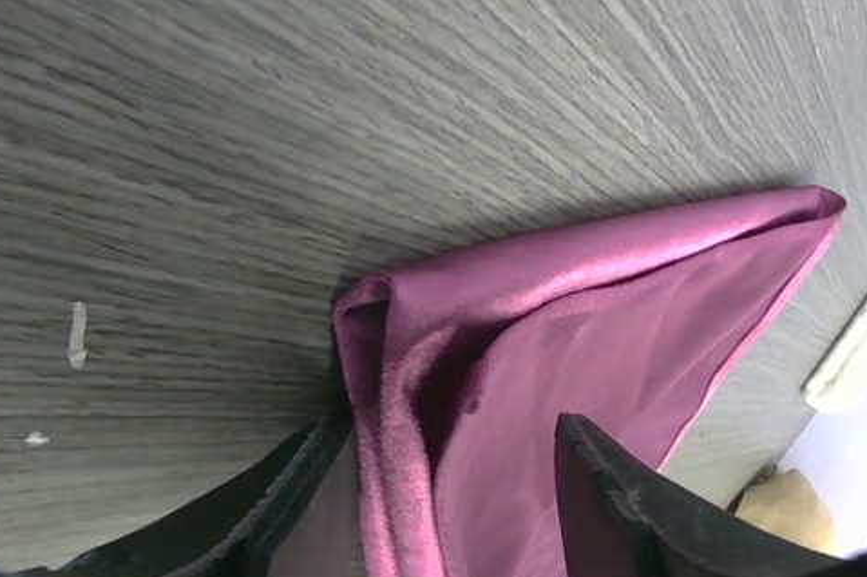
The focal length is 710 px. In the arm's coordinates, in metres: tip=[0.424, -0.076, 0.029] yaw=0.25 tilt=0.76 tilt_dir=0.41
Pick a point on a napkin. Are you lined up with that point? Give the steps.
Napkin: pixel (612, 330)
Going straight down, the gripper lands at: (436, 406)
Gap right in the image ≈ 0.068 m
Gap up in the image ≈ -0.024 m, after correcting for the viewing angle (in raw pixels, the point is above the landing spot)
Image right, in the arm's axes = (cos(yaw), sin(yaw)) = (cos(0.25), sin(0.25)) = (0.969, 0.247)
Image up, in the arm's axes = (-sin(yaw), cos(yaw)) = (-0.247, 0.969)
Move = gap right × image right + gap up × image up = 0.068 × (0.969, 0.247) + (-0.024) × (-0.247, 0.969) = (0.072, -0.006) m
New position = tip + move = (0.424, -0.076) + (0.072, -0.006) = (0.496, -0.082) m
Distance to move = √(0.072² + (-0.006)²) = 0.072 m
Lined up (within 0.02 m)? 0.072 ≥ 0.02, so no
